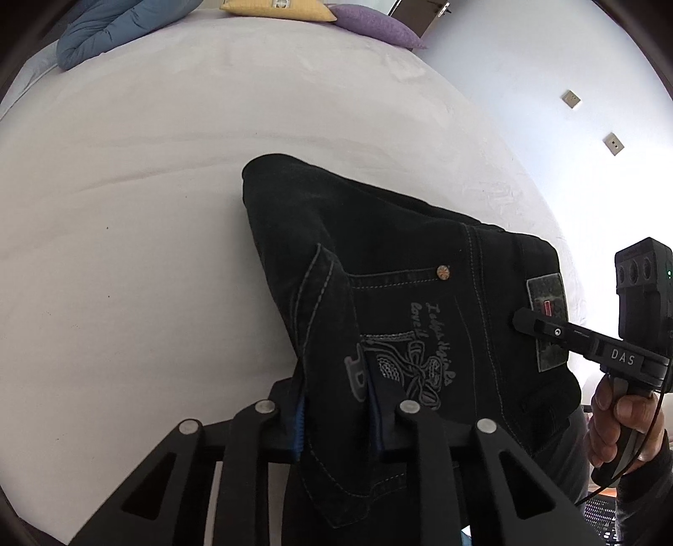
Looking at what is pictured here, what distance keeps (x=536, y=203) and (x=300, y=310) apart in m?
0.555

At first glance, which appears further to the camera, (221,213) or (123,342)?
(221,213)

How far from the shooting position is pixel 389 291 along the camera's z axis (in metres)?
0.164

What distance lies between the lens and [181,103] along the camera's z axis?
199 mm

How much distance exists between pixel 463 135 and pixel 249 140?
405 mm

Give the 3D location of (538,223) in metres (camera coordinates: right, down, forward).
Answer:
(0.374, -0.115, 0.353)

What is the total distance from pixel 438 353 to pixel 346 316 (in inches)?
3.23

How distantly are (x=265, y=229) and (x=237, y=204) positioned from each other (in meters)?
0.067

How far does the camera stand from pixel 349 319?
10.7 cm

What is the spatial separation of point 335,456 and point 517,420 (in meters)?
0.167

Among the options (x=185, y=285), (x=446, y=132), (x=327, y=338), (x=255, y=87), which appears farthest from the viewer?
(x=446, y=132)

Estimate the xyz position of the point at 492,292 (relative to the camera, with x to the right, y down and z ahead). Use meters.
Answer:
(0.128, 0.005, 0.180)

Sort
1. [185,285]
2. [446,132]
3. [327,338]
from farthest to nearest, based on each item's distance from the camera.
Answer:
1. [446,132]
2. [185,285]
3. [327,338]

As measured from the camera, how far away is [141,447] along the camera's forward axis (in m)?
0.092

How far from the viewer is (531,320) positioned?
6.49 inches

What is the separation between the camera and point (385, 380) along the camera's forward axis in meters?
0.095

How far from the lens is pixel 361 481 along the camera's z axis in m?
0.082

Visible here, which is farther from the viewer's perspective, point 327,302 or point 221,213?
point 221,213

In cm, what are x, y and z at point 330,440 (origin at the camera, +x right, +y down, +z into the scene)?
(-0.1, 5.7, 8.3)

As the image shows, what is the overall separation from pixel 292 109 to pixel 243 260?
0.206 metres

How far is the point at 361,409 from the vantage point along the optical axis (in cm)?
8.9

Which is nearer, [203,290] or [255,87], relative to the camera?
[203,290]

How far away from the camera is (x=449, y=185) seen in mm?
285
